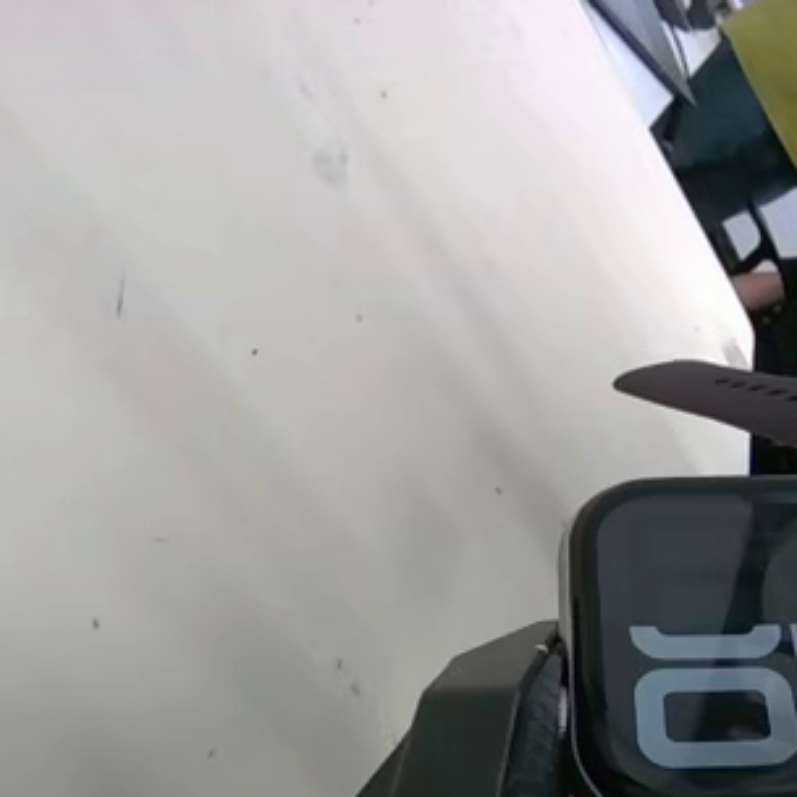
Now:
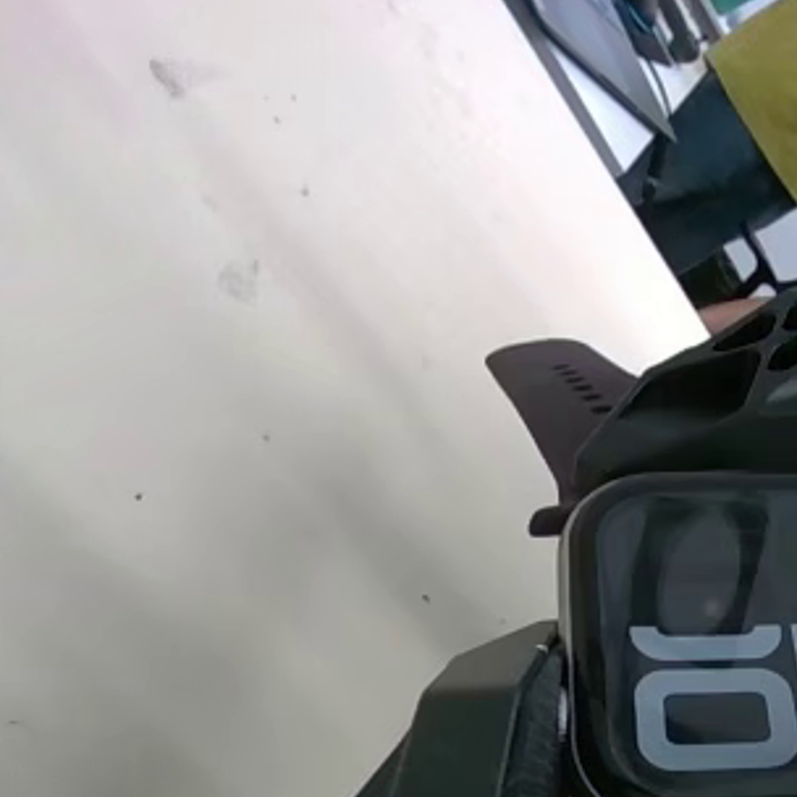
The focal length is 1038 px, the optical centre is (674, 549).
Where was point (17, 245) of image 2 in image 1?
[141, 101]
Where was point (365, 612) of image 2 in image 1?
[446, 492]
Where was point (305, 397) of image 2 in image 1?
[390, 285]
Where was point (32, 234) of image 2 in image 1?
[154, 93]
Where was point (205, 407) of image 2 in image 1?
[305, 280]
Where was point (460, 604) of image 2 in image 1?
[526, 499]
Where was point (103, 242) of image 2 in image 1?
[214, 111]
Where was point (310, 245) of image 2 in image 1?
[390, 143]
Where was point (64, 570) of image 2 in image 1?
[191, 408]
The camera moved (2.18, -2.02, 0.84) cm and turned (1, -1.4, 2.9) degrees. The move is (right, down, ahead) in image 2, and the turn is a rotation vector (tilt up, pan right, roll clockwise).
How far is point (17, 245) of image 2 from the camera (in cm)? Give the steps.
Match in image 1: (141, 101)
Lens distortion: too large to triangulate
Depth by eye ≈ 19.1 cm
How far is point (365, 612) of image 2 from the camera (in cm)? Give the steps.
Match in image 1: (446, 492)
Lens distortion: small
Without the rotation = (446, 492) rotated by (-1, 1.4, -2.9) degrees = (470, 521)
Parallax in x = 470 - 365 = 105 px
Pixels from centre = 470 - 674 = -204 px
Depth = (focal length × move right - pixels from centre × move ahead) / parallax = (1038 × 2.18 - (-204) × 0.84) / 105 = (2262.84 - (-171.36)) / 105 = 2434.2 / 105 = 23.2 cm
